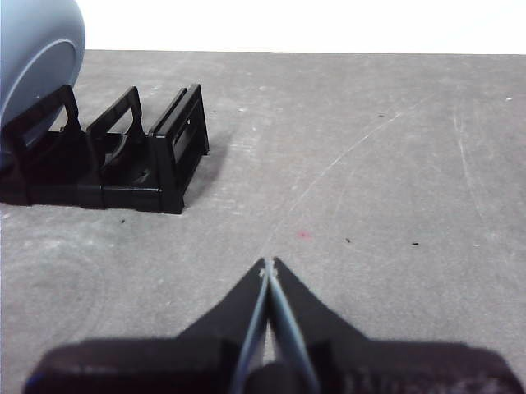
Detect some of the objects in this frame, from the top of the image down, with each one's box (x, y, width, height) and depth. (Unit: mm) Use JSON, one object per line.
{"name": "light blue plate", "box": [0, 0, 85, 144], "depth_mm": 292}
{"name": "black plastic dish rack", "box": [0, 85, 209, 128], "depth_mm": 363}

